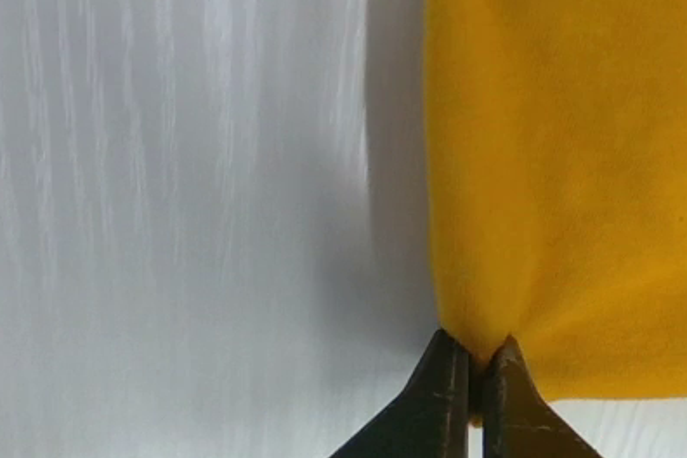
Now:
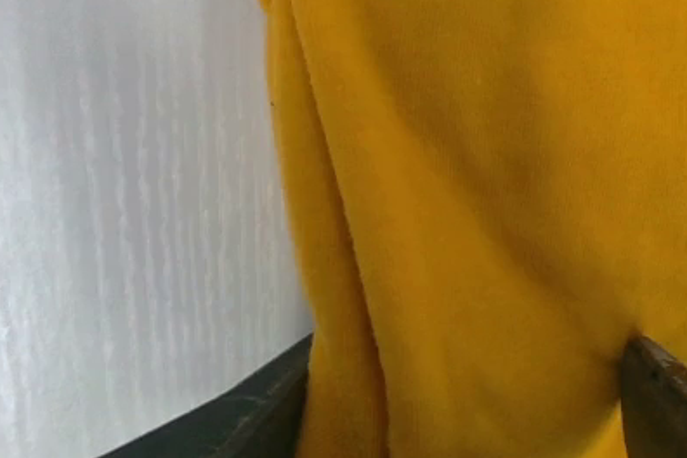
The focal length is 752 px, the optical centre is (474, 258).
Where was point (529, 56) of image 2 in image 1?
out of view
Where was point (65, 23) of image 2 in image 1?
out of view
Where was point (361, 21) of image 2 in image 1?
out of view
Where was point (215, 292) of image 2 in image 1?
out of view
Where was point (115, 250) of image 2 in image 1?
out of view
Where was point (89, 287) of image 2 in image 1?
out of view
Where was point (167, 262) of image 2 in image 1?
out of view
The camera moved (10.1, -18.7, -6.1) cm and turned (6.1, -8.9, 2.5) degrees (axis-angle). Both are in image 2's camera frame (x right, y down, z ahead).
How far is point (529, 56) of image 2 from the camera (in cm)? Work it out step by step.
Match in image 1: out of view, so can't triangulate
Depth ≈ 12.9 cm
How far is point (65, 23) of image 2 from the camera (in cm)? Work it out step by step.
Match in image 1: out of view, so can't triangulate
Depth ≈ 12.3 cm
